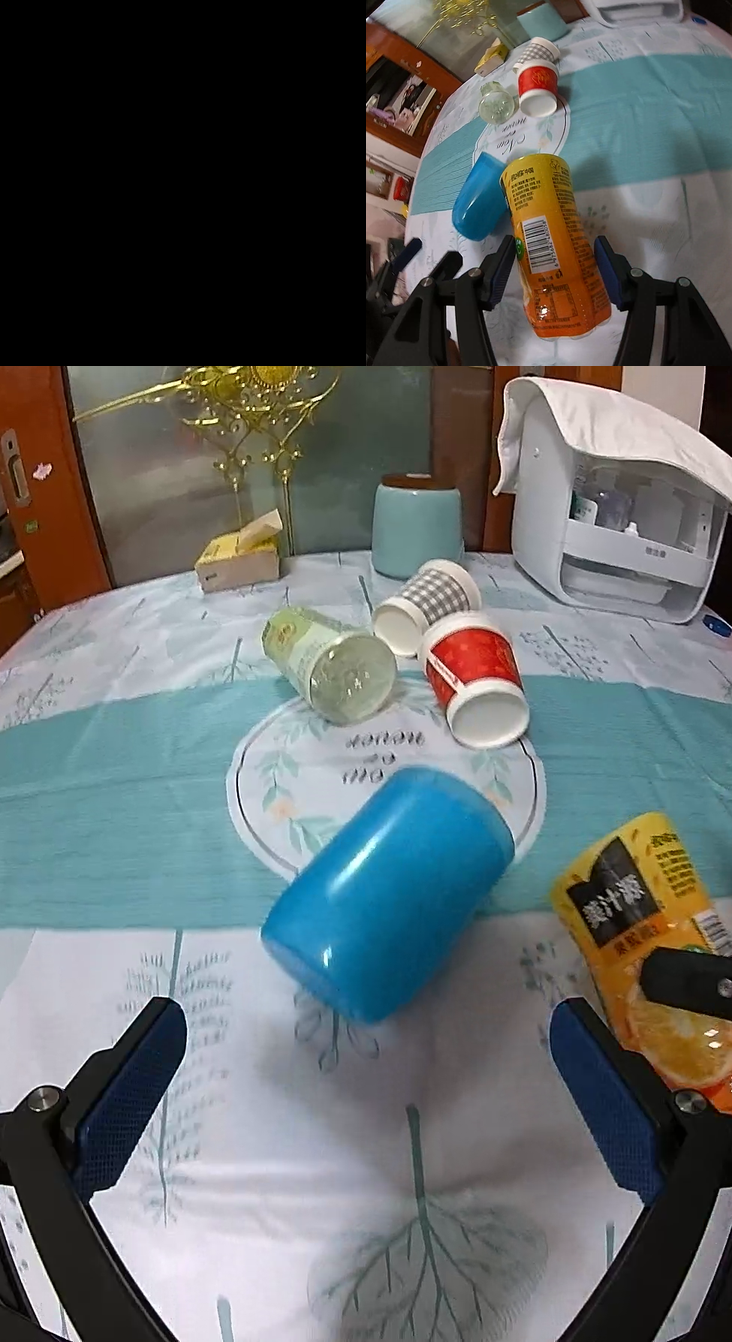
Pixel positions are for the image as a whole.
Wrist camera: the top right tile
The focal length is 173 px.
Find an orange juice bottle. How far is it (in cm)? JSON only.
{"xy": [554, 242], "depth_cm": 9.6}
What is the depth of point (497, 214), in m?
0.198
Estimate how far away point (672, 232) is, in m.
0.128
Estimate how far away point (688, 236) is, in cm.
11.9
